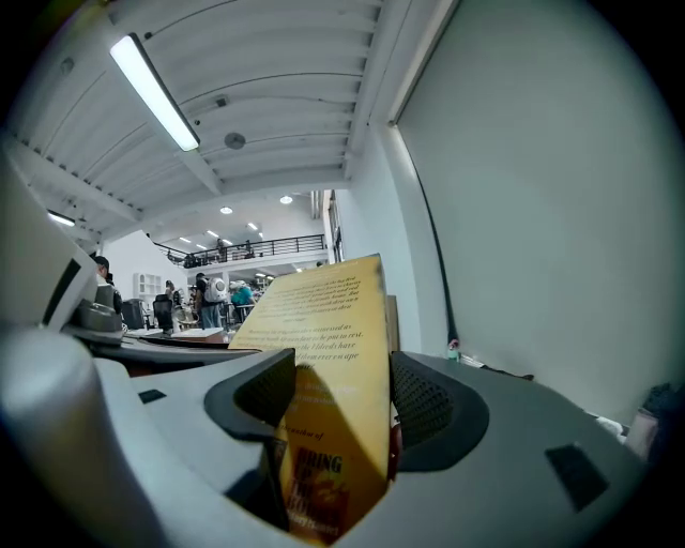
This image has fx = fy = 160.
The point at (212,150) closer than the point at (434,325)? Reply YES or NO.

NO.

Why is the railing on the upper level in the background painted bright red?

It isn't red, the railing up there is dark, close to black.

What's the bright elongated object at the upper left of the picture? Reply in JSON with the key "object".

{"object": "ceiling light"}

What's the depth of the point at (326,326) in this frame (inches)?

~4.4 inches.

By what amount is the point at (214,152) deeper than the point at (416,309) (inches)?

~12.0 inches.

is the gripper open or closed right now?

It's partly open, with its jaws on either side of a yellow printed item.

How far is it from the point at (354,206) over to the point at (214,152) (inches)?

~77.8 inches.

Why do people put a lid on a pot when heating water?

The lid traps heat and steam, so the water boils faster and uses less energy.

